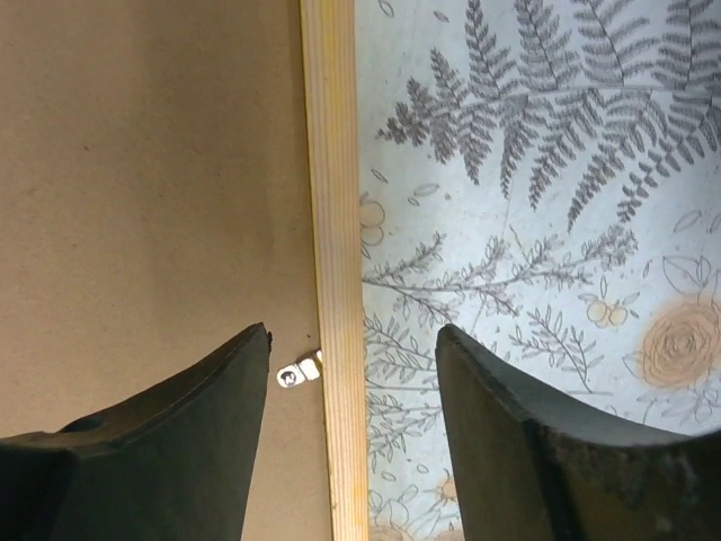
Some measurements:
**Estimate the camera's range to the spot at (435, 26). In meters, please. Format: JSON**
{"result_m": 0.160}

**The spot at (149, 67) is how far from the camera in meters? Format: JSON**
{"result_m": 0.150}

**From where this photo was taken, how far away is the spot at (679, 234) in meters? Format: JSON**
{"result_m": 0.197}

**Give me the range from the camera to the spot at (678, 399). In meters, please. Format: JSON**
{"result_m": 0.224}

**If you measured straight from the spot at (435, 26) to the spot at (415, 301) with a ruler, what would you get in meters? Format: JSON**
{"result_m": 0.097}

**Determine the distance from the spot at (459, 280) to the spot at (679, 234). In meters, please. Format: JSON**
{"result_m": 0.093}

